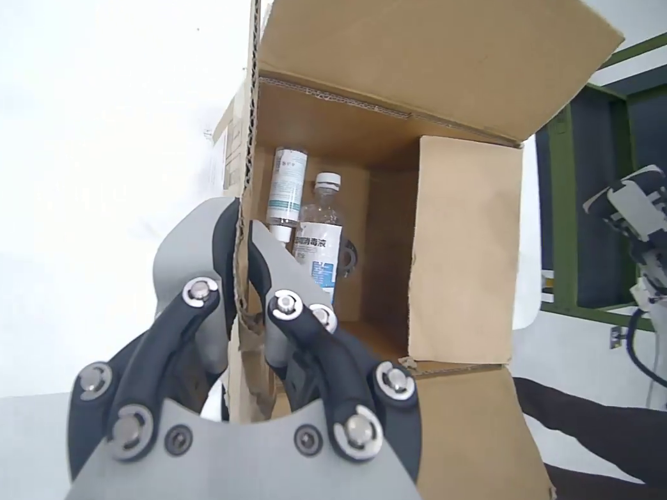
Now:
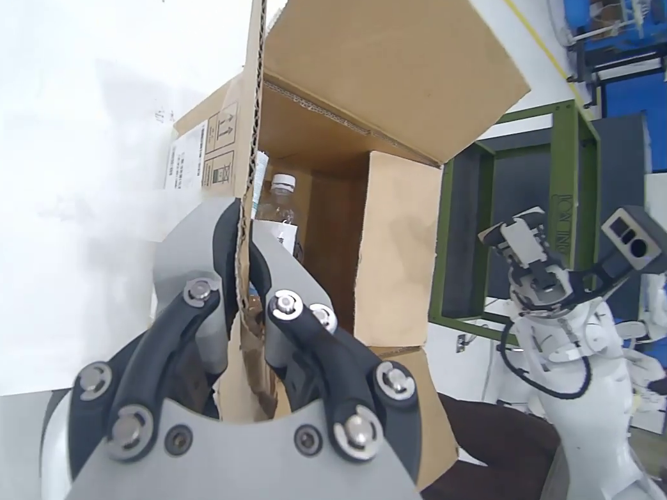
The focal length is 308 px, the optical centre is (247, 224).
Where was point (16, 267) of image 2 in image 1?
[102, 280]
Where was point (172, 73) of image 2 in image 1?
[213, 91]
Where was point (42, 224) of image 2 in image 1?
[118, 243]
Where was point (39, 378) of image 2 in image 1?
hidden
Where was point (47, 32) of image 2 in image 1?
[103, 82]
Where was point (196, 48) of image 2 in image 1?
[232, 62]
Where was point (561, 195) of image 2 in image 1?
out of view
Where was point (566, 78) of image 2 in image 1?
out of view
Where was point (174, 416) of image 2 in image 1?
on the gripper
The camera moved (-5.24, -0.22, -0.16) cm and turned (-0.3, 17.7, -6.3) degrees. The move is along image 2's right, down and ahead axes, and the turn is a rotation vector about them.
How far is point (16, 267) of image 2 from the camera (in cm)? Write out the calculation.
Same point in image 1: (102, 280)
Lens distortion: too large to triangulate
Estimated depth ≈ 29.1 cm
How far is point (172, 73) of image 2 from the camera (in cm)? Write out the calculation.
Same point in image 1: (213, 91)
Lens distortion: small
With the camera's turn undone = (213, 91) rotated by (0.3, -17.7, 6.3) degrees = (127, 70)
Disparity in x = 127 - 172 = -45 px
Pixels from centre = 127 - 247 = -120 px
Depth = (focal length * move right - pixels from centre * move ahead) / disparity = (308 * (-5.24) - (-120) * (-0.16)) / (-45) = (-1613.92 - 19.2) / (-45) = -1633.12 / (-45) = 36.3 cm
